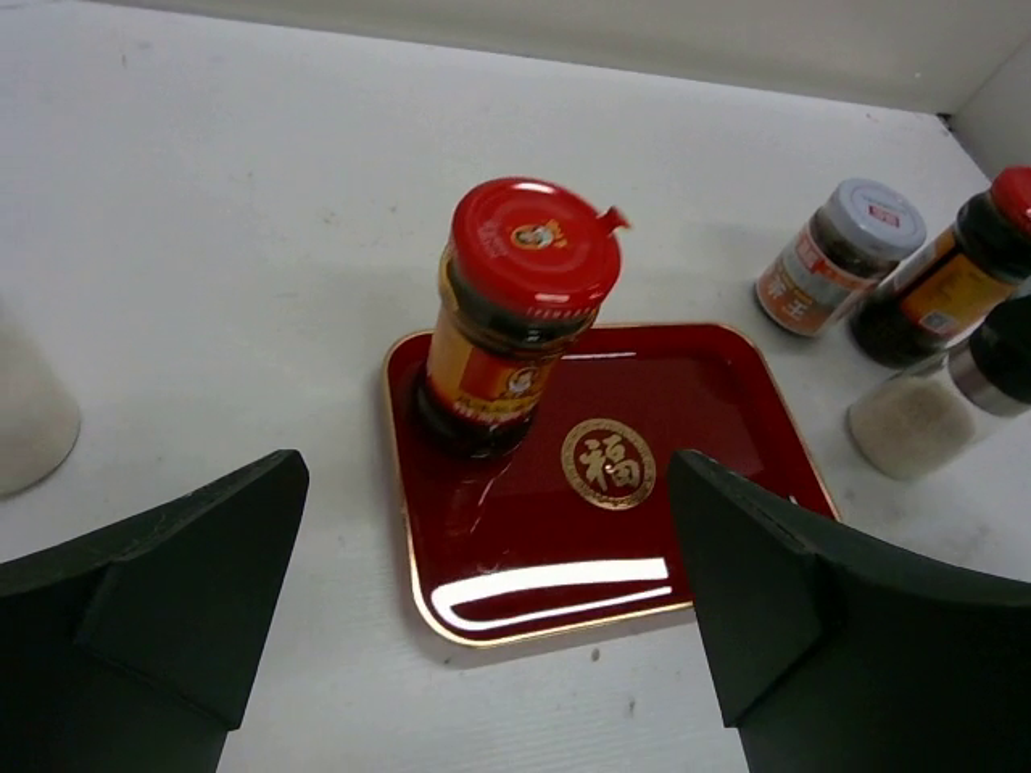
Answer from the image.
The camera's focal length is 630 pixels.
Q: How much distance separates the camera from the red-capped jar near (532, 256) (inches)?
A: 9 inches
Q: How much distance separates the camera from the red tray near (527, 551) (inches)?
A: 12 inches
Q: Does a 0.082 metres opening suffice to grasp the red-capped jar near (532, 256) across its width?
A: yes
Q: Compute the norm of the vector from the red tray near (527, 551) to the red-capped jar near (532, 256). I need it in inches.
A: 6 inches
